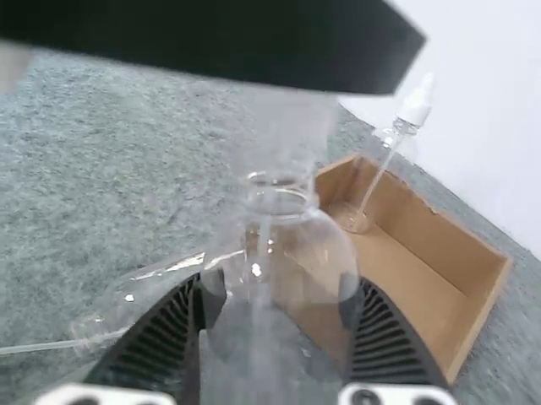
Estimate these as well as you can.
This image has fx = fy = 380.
<question>I want to know how far pixel x=510, y=129 is from pixel x=466, y=161.
(A) 1.2 inches
(B) 2.3 inches</question>
<answer>B</answer>
<question>Can you tell if pixel x=166, y=268 is closer to the camera than pixel x=61, y=104?
(A) Yes
(B) No</question>
<answer>A</answer>
<question>What distance is pixel x=35, y=211 from the camera at?
(A) 10.0 inches
(B) 18.6 inches</question>
<answer>A</answer>
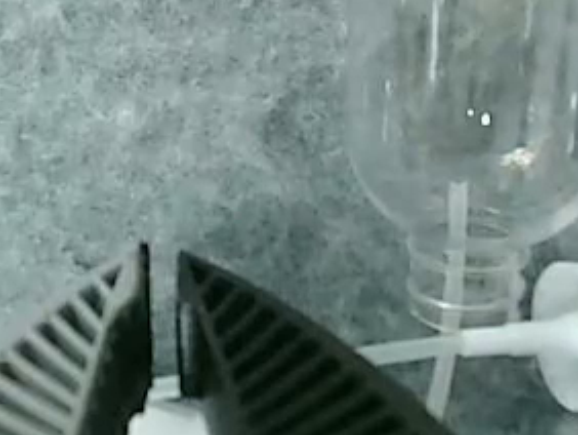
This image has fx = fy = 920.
<question>I want to know how far pixel x=25, y=89 is from pixel x=449, y=120.
(A) 0.6 inches
(B) 2.8 inches
(C) 1.3 inches</question>
<answer>B</answer>
<question>What distance is pixel x=431, y=44 from the camera at?
(A) 2.9 inches
(B) 6.1 inches</question>
<answer>B</answer>
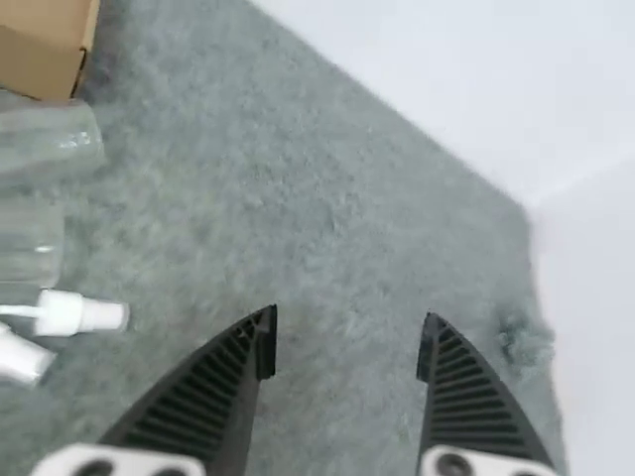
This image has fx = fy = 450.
<question>I want to know how far pixel x=132, y=190 is from pixel x=233, y=93.
(A) 5.8 inches
(B) 4.1 inches</question>
<answer>A</answer>
<question>What distance is pixel x=465, y=313 from the camera at?
(A) 18.6 inches
(B) 13.0 inches</question>
<answer>A</answer>
